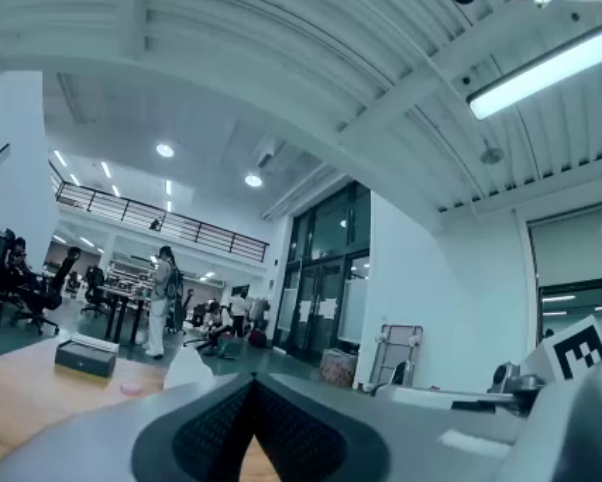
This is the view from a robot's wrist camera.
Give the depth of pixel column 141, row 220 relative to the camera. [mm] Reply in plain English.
From the lens, pixel column 141, row 220 is about 5203mm away.

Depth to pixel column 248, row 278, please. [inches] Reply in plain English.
Relative to the camera, pixel column 248, row 278 sits at a depth of 269.5in.

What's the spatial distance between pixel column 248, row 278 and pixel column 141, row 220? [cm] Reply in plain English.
The segment joining pixel column 248, row 278 and pixel column 141, row 220 has a length of 391.8cm.

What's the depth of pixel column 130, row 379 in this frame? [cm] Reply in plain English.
The depth of pixel column 130, row 379 is 58.4cm.

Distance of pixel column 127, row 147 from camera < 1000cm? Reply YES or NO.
YES

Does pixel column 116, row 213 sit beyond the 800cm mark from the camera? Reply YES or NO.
NO

